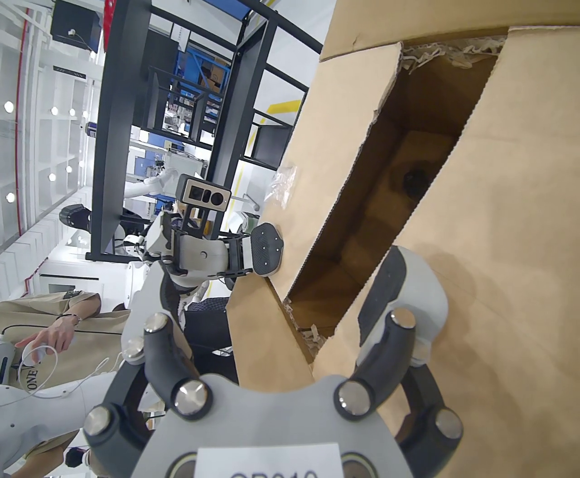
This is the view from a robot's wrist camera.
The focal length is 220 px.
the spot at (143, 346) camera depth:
0.070 m.
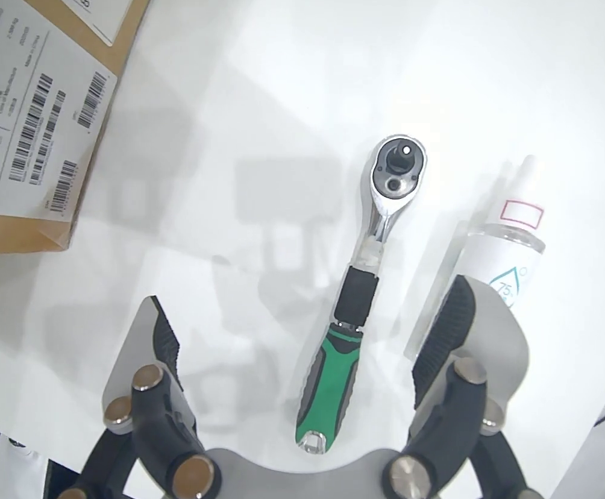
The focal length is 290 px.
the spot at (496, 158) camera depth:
0.174 m.
